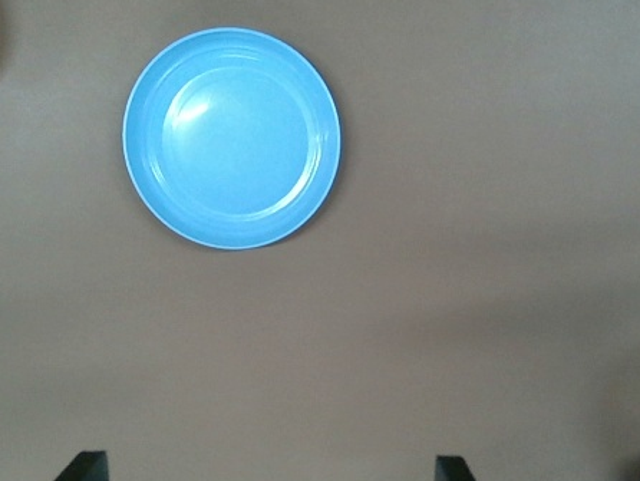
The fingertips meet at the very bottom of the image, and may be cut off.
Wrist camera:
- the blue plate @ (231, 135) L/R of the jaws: left
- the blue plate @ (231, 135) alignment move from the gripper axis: left 6.3 centimeters, up 14.1 centimeters
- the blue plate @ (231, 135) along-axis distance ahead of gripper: 38.3 centimeters
